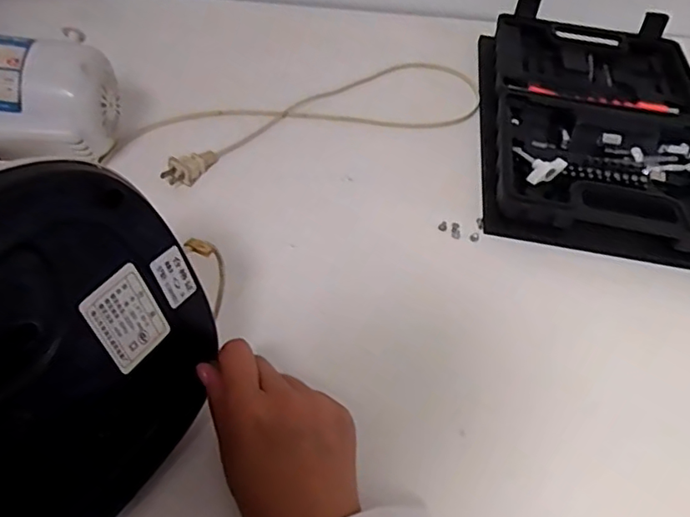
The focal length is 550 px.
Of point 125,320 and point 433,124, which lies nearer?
point 125,320

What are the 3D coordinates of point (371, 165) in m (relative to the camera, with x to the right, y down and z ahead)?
(0.025, -0.089, 0.531)

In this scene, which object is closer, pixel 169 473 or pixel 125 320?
pixel 125 320

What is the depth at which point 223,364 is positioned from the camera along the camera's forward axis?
0.299 m

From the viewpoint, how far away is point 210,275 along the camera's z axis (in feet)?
1.119

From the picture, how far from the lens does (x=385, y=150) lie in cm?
54.8

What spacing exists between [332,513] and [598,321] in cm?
35.0

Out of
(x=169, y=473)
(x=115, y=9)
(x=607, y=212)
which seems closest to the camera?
(x=169, y=473)

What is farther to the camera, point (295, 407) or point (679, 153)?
point (679, 153)

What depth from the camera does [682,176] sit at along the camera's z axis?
52.7 cm

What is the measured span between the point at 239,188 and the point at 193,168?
44 millimetres

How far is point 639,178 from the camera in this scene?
498 millimetres

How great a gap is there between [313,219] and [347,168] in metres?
0.073

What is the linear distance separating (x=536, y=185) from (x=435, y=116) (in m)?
0.152

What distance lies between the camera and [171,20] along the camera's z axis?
64.8 centimetres

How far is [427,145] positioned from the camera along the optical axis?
564 mm

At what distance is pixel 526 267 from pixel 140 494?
14.75 inches

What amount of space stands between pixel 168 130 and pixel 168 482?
32.4 centimetres

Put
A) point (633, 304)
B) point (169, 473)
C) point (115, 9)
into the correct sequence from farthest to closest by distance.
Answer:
point (115, 9)
point (633, 304)
point (169, 473)

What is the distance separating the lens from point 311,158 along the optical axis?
20.33 inches

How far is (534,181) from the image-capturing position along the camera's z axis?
1.607 ft

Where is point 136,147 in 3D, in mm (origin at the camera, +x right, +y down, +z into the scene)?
(-193, -103, 502)

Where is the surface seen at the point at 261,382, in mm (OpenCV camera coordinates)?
(-46, 67, 299)
